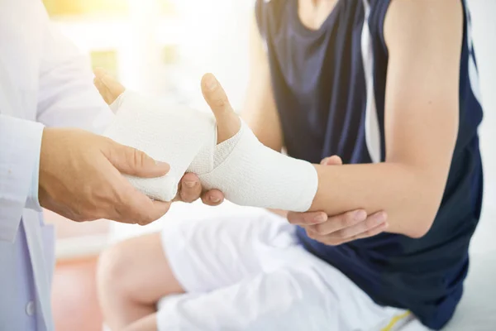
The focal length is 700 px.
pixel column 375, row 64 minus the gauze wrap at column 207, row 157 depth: 5.1 inches
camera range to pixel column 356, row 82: 33.5 inches
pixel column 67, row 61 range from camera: 34.8 inches
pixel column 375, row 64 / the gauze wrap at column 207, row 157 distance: 10.0 inches
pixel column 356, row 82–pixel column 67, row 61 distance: 14.2 inches
